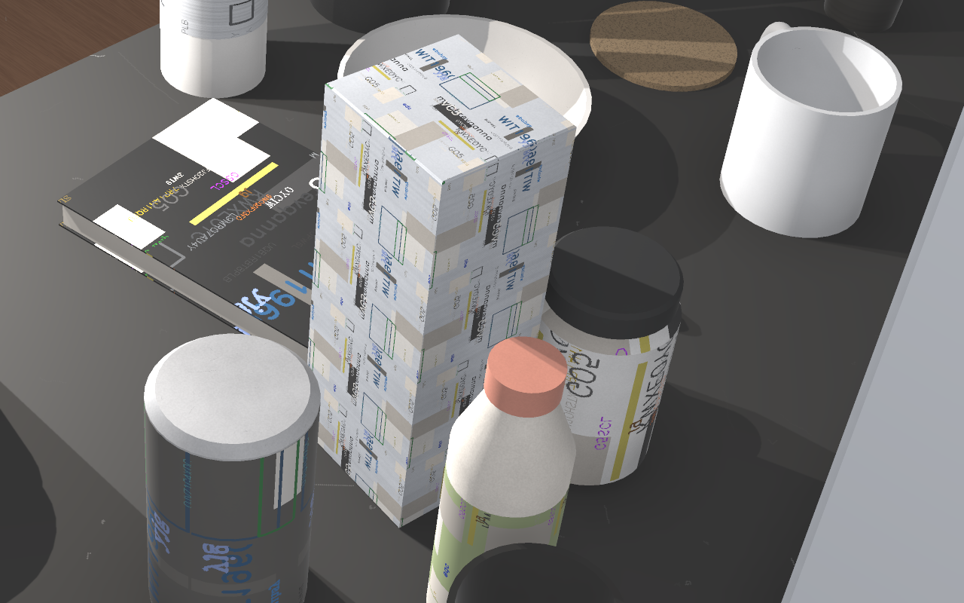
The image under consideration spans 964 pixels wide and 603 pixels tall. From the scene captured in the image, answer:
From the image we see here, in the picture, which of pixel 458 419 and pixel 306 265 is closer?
pixel 458 419

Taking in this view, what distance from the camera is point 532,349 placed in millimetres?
658

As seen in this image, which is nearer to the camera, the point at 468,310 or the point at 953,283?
the point at 953,283

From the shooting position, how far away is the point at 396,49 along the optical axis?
3.258 ft

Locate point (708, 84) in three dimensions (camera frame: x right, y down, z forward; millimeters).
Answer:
(136, -131, 1051)

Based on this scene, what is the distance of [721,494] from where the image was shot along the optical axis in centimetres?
81.0

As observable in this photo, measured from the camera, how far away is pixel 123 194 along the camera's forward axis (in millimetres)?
894

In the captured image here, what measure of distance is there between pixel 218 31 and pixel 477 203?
1.137 ft

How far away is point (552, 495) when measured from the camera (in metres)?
0.673

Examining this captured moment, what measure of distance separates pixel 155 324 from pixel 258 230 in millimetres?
74

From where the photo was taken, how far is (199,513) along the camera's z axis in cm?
65.8

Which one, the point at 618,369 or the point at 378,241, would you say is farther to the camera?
the point at 618,369

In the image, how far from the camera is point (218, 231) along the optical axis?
0.881 metres

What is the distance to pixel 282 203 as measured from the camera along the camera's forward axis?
2.962 ft

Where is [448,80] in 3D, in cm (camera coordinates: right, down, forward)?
(-1.3, -8.7, 69.0)

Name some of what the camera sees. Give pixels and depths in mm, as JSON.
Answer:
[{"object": "box", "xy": [425, 255], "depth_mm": 669}, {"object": "bottle", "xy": [504, 462], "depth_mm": 659}]

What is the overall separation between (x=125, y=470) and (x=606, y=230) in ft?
0.786

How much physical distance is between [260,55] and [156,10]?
1236 mm
